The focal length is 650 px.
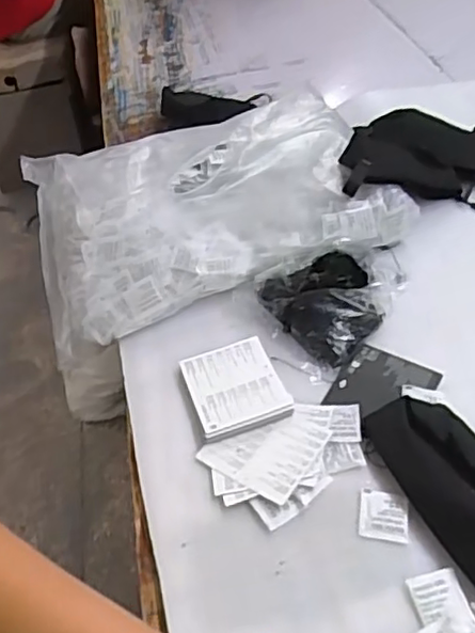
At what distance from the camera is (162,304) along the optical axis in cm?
74.1

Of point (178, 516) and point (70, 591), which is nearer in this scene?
point (70, 591)

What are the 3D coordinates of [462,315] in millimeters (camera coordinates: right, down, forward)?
(245, -3, 739)

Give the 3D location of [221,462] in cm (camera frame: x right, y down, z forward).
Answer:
(-1.6, 13.4, 63.2)

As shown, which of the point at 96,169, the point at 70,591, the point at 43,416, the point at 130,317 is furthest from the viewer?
the point at 43,416

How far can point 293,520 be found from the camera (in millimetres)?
590

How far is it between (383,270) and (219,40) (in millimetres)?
819

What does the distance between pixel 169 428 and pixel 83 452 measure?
936mm

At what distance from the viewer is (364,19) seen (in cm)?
123.9

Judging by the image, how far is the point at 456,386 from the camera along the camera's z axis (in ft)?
2.22

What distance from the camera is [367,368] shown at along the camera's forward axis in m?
0.70

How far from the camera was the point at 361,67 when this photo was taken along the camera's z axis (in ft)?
4.02

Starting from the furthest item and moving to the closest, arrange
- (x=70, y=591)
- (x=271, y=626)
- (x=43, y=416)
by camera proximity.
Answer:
(x=43, y=416), (x=271, y=626), (x=70, y=591)

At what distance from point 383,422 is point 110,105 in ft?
2.61

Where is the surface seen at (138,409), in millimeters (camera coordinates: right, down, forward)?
(-103, 94, 689)

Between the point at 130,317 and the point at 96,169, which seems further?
the point at 96,169

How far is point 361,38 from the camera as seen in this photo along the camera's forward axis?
1221 millimetres

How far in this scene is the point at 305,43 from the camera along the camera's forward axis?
4.109 ft

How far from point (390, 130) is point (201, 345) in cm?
46.3

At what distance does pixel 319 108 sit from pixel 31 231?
4.593ft

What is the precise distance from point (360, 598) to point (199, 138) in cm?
60.7

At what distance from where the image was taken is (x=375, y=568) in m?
0.56

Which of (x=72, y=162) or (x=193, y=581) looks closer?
(x=193, y=581)
